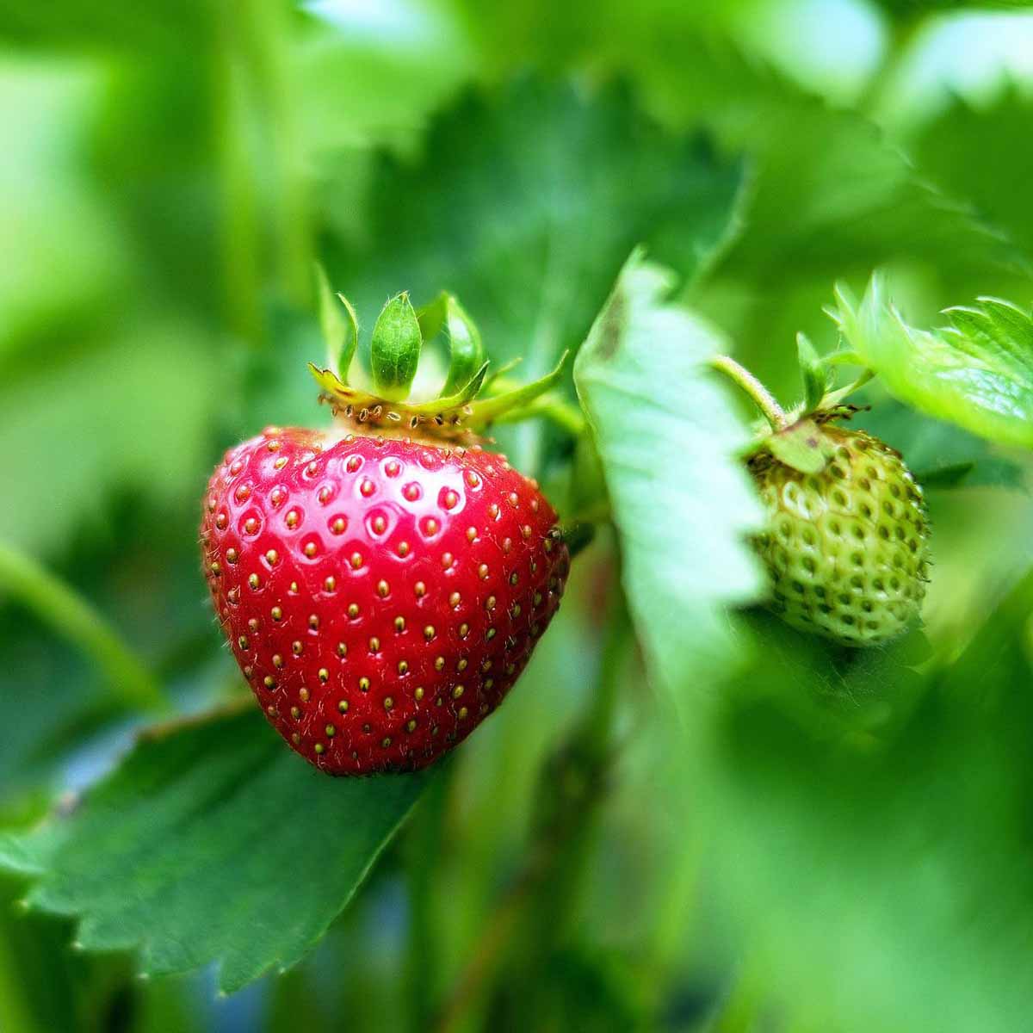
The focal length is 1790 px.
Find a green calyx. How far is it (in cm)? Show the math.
Position in the image: (402, 366)
Edges: (325, 341), (541, 409)
Span in pixels = sqrt((541 - 325)**2 + (409 - 341)**2) = 226 px
Physical span ~ 2.2 cm
Depth = focal length * physical span / span in pixels = 1790 * 2.2 / 226 = 17.4 cm
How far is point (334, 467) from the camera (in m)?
0.169
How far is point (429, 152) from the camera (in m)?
0.234
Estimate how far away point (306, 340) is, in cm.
22.6
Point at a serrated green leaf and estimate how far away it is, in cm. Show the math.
Position in the image: (671, 476)
Edges: (634, 256), (704, 681)
Span in pixels = sqrt((704 - 634)**2 + (681 - 256)**2) = 431 px
Physical span ~ 3.4 cm
Depth = focal length * physical span / span in pixels = 1790 * 3.4 / 431 = 14.1 cm
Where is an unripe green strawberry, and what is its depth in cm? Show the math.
Position in the image: (845, 539)
Edges: (822, 425), (866, 645)
Span in pixels = sqrt((866 - 822)**2 + (645 - 425)**2) = 224 px
Physical span ~ 2.0 cm
Depth = focal length * physical span / span in pixels = 1790 * 2.0 / 224 = 16.0 cm
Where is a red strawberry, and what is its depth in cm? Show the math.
Position in the image: (378, 590)
Edges: (205, 503), (523, 661)
Span in pixels = sqrt((523 - 205)**2 + (661 - 503)**2) = 355 px
Physical span ~ 3.3 cm
Depth = focal length * physical span / span in pixels = 1790 * 3.3 / 355 = 16.6 cm
